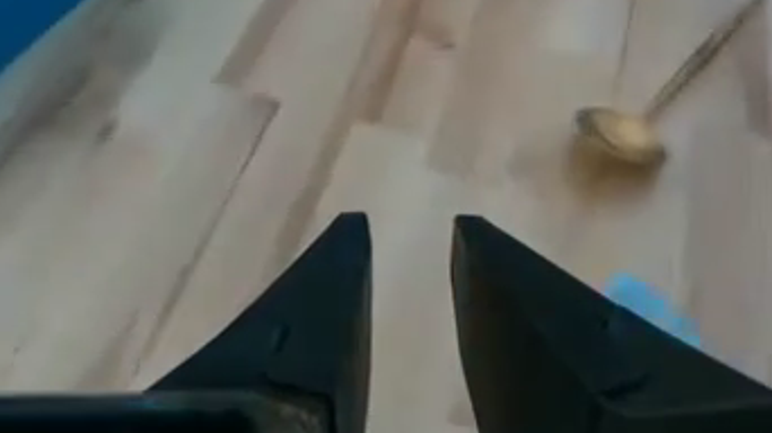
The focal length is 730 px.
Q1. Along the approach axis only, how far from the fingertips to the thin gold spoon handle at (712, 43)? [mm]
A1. 340 mm

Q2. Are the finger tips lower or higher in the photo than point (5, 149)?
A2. Lower

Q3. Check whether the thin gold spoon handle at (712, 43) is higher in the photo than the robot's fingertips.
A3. Yes

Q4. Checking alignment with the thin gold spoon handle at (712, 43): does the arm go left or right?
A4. Right

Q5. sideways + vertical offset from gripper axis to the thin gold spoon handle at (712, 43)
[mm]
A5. 214 mm right, then 55 mm down

